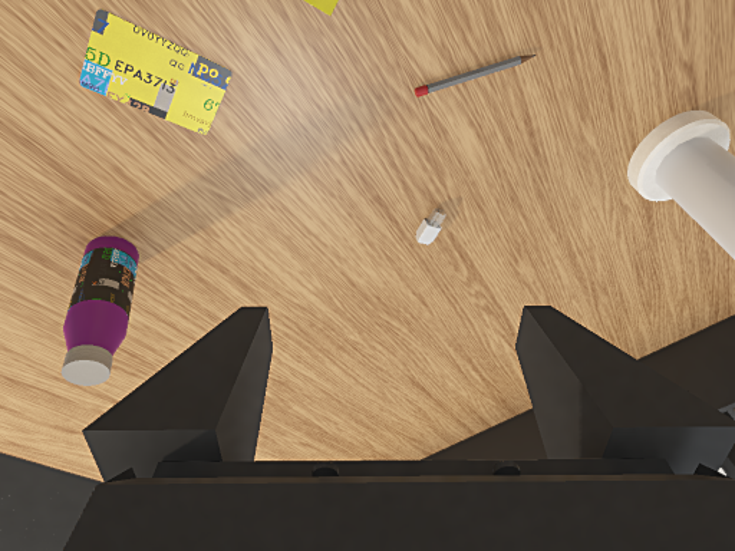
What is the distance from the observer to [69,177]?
374 mm

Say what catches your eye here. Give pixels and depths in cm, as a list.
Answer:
- bottle (99, 309): 36.1 cm
- card (152, 73): 33.4 cm
- plug (431, 227): 47.1 cm
- pencil (471, 75): 37.7 cm

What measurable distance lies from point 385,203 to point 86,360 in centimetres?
26.9

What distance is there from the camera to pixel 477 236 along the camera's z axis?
1.671 ft

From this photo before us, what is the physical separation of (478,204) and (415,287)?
0.12 m

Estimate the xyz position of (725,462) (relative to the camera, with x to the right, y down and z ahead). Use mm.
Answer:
(1396, 730, 1929)

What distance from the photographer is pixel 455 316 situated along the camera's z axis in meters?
0.60

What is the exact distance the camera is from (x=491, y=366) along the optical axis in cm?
69.7

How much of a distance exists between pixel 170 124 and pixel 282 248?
15.0 centimetres

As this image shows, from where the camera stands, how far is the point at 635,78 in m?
0.42

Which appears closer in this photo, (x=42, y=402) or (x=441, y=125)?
(x=441, y=125)

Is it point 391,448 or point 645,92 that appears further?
point 391,448

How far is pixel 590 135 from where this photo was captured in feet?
1.48

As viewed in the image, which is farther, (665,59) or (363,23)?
(665,59)

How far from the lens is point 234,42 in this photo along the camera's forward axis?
1.090 feet

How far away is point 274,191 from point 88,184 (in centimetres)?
14.2

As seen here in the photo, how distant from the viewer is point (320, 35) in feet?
1.12

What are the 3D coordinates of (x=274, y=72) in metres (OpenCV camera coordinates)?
(-0.066, -0.144, 0.352)
